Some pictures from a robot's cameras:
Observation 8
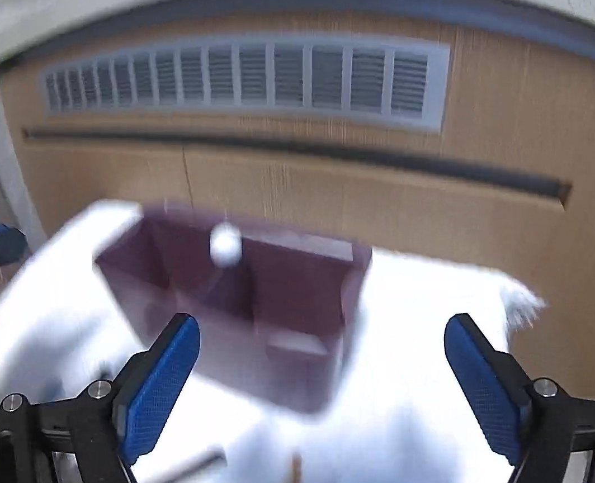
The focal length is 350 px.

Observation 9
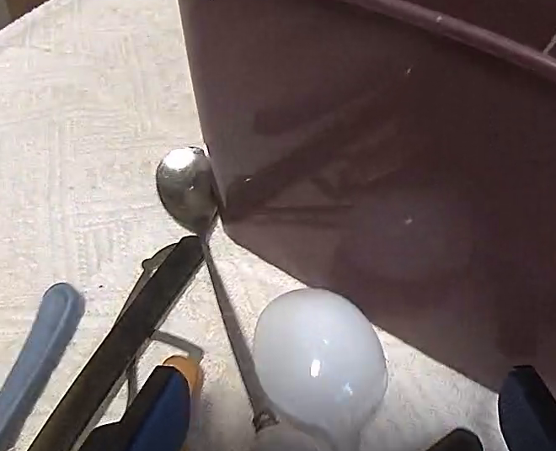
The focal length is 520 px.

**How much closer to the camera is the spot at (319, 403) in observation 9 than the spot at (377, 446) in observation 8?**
0.087 m.

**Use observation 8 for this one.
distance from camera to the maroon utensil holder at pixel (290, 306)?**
0.263 m.

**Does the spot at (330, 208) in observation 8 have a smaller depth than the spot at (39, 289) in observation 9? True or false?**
False.

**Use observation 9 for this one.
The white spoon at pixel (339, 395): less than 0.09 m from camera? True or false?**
False.

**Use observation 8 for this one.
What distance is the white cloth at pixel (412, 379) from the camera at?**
0.251 m.

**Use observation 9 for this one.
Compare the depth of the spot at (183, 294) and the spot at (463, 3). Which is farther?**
The spot at (183, 294).

